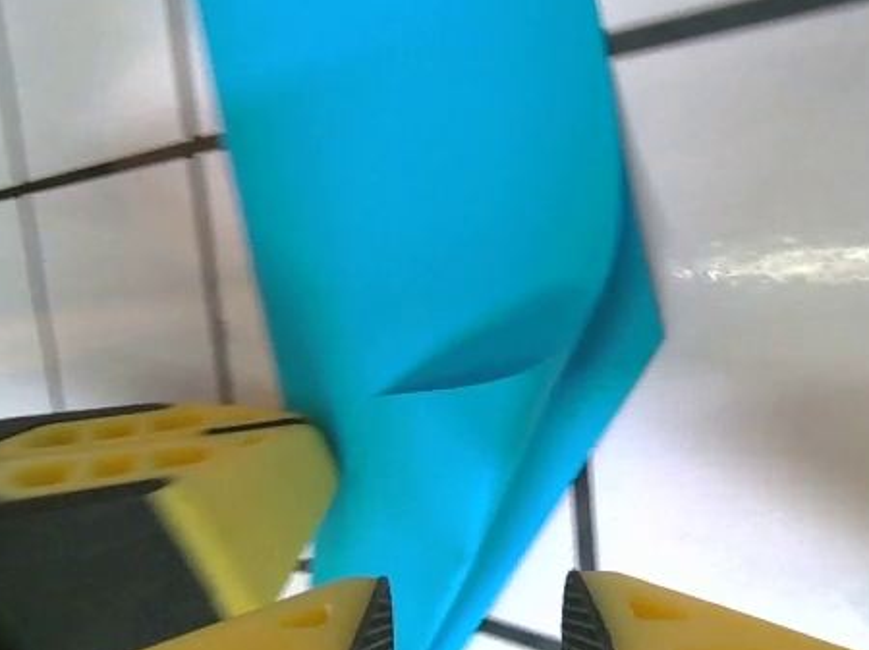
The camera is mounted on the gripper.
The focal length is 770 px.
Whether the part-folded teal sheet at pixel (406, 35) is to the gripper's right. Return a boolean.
False
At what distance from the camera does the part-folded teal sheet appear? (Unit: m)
About 0.134 m.
